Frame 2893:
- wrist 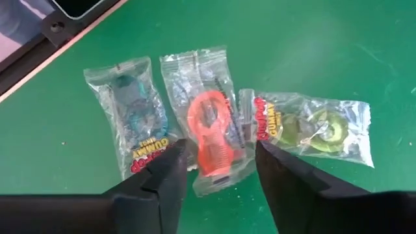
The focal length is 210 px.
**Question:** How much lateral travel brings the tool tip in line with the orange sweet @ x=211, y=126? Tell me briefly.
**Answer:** Best guess: 8 mm left.

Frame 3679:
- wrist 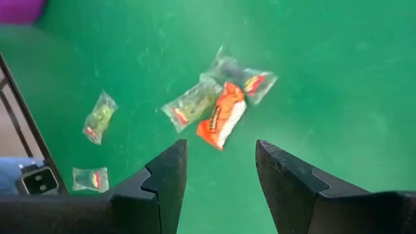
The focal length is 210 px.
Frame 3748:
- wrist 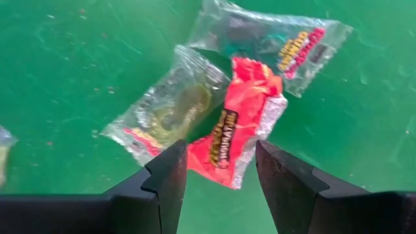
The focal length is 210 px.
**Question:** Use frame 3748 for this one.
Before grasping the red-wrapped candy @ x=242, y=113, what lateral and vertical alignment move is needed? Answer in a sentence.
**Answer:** Move the gripper 6 mm right and 22 mm up.

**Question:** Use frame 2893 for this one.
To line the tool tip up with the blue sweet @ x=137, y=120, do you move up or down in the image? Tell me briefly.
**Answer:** Up, in its own frame.

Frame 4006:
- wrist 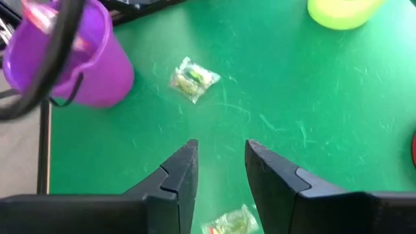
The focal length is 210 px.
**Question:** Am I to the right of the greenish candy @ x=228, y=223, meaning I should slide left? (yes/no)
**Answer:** no

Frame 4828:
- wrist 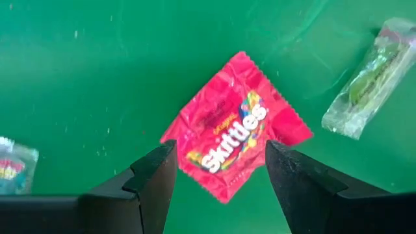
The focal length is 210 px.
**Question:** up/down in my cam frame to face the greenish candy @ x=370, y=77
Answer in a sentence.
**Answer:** Head up to aim at the greenish candy @ x=370, y=77.

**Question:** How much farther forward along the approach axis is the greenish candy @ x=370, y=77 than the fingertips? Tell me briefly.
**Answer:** 39 mm or so.

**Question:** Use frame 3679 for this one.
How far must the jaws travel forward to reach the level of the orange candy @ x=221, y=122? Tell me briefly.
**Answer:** 112 mm.

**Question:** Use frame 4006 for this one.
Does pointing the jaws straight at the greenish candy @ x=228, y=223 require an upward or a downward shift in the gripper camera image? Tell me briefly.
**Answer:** Down, in its own frame.

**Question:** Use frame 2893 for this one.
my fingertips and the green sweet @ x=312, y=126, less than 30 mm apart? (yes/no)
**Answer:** no

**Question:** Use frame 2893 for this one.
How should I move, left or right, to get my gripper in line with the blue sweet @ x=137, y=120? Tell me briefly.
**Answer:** Confirmed: left.

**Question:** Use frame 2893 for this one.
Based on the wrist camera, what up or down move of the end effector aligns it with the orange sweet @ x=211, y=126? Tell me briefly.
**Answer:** Around 9 mm up, I think.

